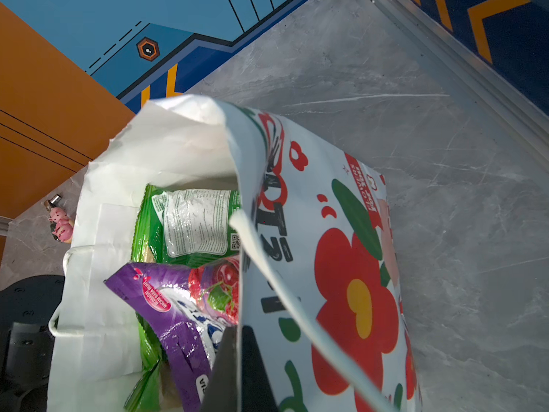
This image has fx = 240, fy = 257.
Operator: Which of these is closer to the viewer: the spot at pixel (463, 243) or the spot at pixel (69, 347)? Use a full sentence.
Robot: The nearer to the camera, of the spot at pixel (463, 243) and the spot at pixel (69, 347), is the spot at pixel (69, 347).
Operator: distance camera the spot at pixel (486, 254)
No need to be exact. Use a full sentence.
Robot: The z-distance from the camera to the spot at pixel (486, 254) is 12 inches.
Operator: The spot at pixel (56, 326) and the spot at pixel (121, 67): which is further from the camera? Use a full sentence.
Robot: Measured from the camera, the farther of the spot at pixel (56, 326) and the spot at pixel (121, 67) is the spot at pixel (121, 67).
Operator: Depth to the spot at pixel (93, 95), please. No need to be exact. Use a full sentence.
Robot: The camera's distance to the spot at pixel (93, 95) comes out to 20 inches.
Operator: Work out how far the spot at pixel (121, 67) is from the spot at pixel (56, 326). No need to be exact. Use a full sentence.
Robot: In the real scene, the spot at pixel (121, 67) and the spot at pixel (56, 326) are separated by 20 inches, point to point.
Operator: how far apart the spot at pixel (463, 243) and the spot at pixel (93, 95)
No need to be exact. Reply in plain English.
Robot: Straight-line distance, the spot at pixel (463, 243) to the spot at pixel (93, 95): 28 inches.
Operator: What's the depth to the spot at pixel (206, 363)? No need to be exact. Use a full sentence.
Robot: Measured from the camera, the spot at pixel (206, 363) is 6 inches away.
Operator: need distance the spot at pixel (486, 254) to the spot at pixel (69, 347)
No need to be exact. Use a full sentence.
Robot: The Euclidean distance from the spot at pixel (486, 254) to the spot at pixel (69, 347) measures 16 inches.
